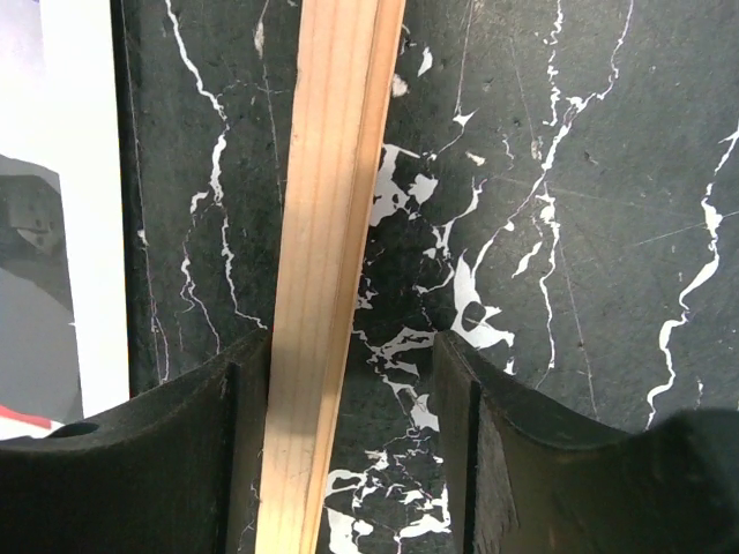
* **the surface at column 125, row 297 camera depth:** 14.7 centimetres
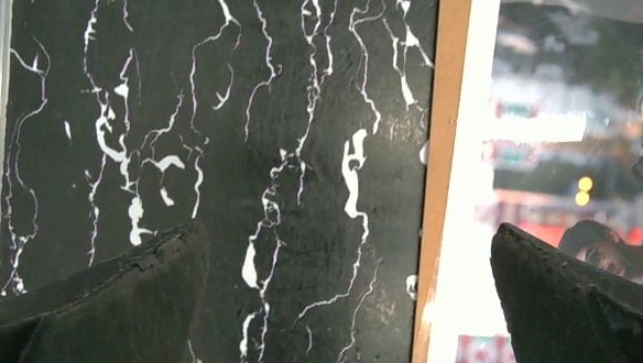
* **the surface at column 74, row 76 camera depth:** 28.5 centimetres
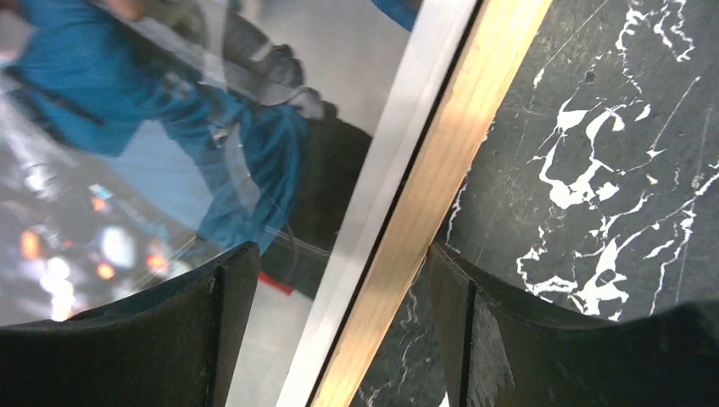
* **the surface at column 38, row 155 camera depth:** 17.2 centimetres
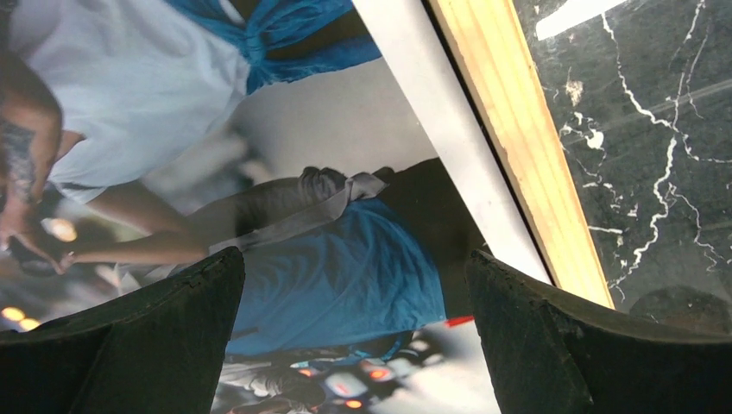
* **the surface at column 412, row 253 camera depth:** 15.7 centimetres
